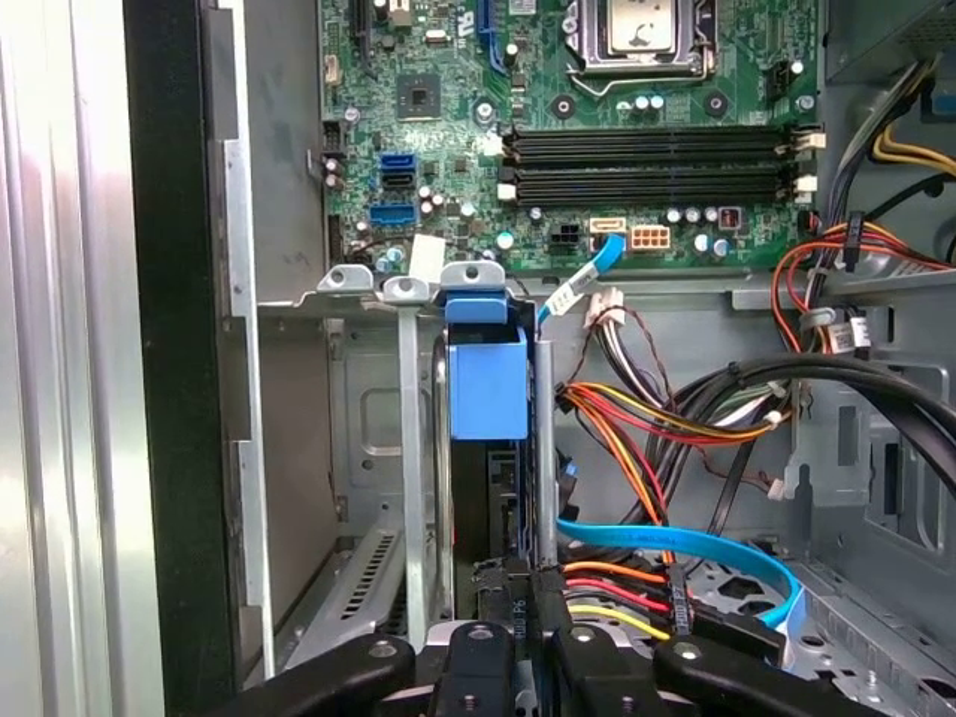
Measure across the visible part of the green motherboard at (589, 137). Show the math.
Real span ≈ 23.9 cm
Endpoints: (324, 137), (817, 137)
Span in pixels = 817 - 324 = 493 px
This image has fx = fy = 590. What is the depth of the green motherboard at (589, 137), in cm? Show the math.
Depth = focal length × real span / span in pixels = 590 × 23.9 / 493 = 28.6 cm
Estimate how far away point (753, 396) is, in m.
0.288
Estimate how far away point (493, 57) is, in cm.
29.2
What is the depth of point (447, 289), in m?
0.160
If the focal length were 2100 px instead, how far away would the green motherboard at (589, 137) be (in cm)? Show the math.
Depth = focal length × real span / span in pixels = 2100 × 23.9 / 493 = 101.8 cm
